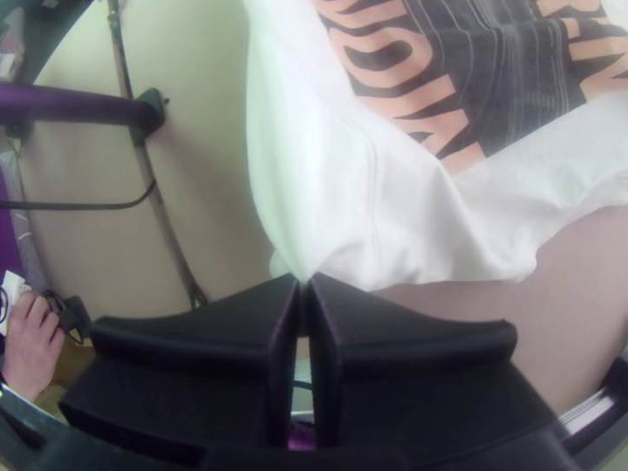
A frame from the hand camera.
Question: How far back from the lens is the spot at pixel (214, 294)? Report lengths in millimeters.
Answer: 290 millimeters

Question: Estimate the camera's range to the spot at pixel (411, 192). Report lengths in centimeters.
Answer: 19.5 centimeters

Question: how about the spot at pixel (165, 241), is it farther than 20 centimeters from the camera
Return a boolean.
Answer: true

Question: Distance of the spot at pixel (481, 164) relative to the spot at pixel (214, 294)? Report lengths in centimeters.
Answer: 27.1 centimeters

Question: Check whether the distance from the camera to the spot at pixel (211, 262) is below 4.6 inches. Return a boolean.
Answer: false

